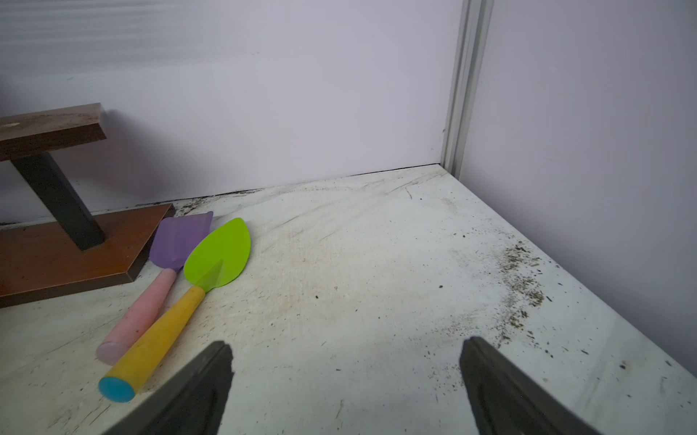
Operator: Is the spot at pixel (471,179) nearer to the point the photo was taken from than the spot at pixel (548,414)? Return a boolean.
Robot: False
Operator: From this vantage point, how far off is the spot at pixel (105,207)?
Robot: 44.4 cm
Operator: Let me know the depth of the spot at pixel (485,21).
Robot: 38.9 cm
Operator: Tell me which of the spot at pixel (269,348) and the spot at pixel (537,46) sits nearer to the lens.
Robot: The spot at pixel (269,348)
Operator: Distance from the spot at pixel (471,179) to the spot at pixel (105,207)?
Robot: 68.6 cm
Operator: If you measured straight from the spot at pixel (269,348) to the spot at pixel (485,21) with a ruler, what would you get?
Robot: 52.5 cm
